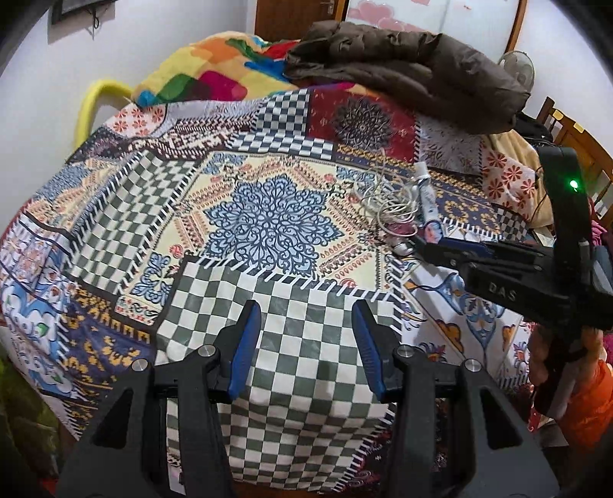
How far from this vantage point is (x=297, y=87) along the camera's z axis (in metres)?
0.46

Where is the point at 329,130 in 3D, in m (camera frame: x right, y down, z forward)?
(0.041, -0.212, 0.391)

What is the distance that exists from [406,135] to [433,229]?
0.25m

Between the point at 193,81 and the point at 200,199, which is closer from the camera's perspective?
the point at 200,199

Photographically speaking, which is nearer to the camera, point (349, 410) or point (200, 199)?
point (349, 410)

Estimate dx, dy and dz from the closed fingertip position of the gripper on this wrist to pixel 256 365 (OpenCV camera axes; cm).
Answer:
(-3.6, 5.0, 2.1)

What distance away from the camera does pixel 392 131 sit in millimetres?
378

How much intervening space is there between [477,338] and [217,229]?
281mm

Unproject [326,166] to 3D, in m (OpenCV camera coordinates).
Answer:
(0.025, -0.103, 0.289)

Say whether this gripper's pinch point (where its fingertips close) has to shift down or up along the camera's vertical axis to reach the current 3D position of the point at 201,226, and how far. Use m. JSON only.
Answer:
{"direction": "up", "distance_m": 0.055}

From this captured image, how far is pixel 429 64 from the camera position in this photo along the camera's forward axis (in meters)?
0.29

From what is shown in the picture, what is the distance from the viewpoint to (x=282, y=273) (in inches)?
7.79

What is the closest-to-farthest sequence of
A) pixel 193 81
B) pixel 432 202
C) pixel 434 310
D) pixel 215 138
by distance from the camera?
pixel 434 310 → pixel 432 202 → pixel 215 138 → pixel 193 81

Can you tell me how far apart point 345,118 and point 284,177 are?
20.6 cm

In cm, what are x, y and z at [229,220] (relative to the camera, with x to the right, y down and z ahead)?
(-7.8, -2.7, 22.7)

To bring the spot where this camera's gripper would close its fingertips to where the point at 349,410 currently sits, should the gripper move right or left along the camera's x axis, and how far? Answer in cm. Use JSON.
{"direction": "right", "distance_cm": 3.1}

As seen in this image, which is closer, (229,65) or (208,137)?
(208,137)

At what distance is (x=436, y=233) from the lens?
222 mm

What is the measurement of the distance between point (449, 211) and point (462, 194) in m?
0.07

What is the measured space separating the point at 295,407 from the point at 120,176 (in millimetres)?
328

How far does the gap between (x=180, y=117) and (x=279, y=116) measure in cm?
25.5

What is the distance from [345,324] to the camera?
177 mm

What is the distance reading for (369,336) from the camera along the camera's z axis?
88 millimetres

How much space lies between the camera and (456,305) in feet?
0.64

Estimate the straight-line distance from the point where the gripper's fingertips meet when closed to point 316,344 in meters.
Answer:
0.05

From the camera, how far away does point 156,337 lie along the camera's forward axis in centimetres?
14.9

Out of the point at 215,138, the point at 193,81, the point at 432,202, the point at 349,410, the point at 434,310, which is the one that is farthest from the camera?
the point at 193,81
